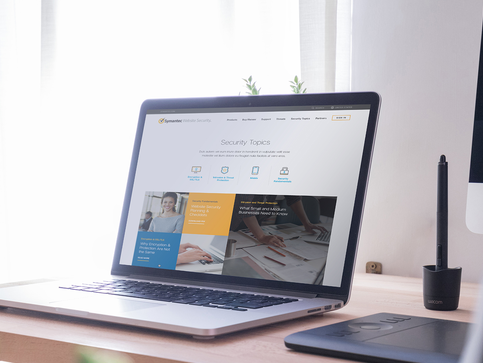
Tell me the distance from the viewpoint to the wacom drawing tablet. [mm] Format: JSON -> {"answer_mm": 665}
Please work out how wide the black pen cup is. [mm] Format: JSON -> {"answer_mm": 42}
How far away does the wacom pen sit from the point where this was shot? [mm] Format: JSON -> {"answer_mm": 875}
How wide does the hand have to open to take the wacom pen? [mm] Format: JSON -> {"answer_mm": 13}
